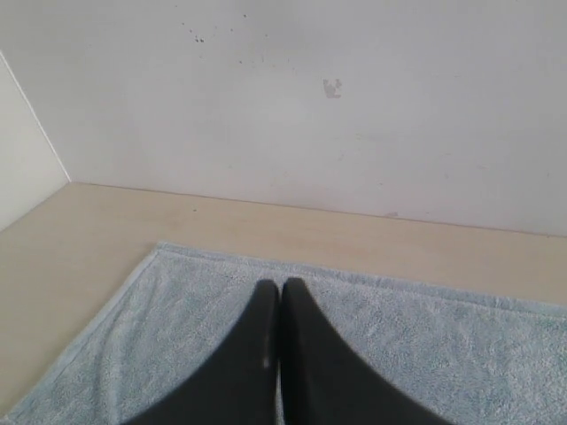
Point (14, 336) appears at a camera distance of 24.6 inches.
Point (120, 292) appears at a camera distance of 26.1 inches.
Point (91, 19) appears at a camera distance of 28.5 inches.
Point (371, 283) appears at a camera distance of 24.3 inches.
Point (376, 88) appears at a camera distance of 23.7 inches.
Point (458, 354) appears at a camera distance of 19.7 inches.
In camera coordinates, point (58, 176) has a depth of 39.8 inches.
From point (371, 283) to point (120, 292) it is 14.7 inches.
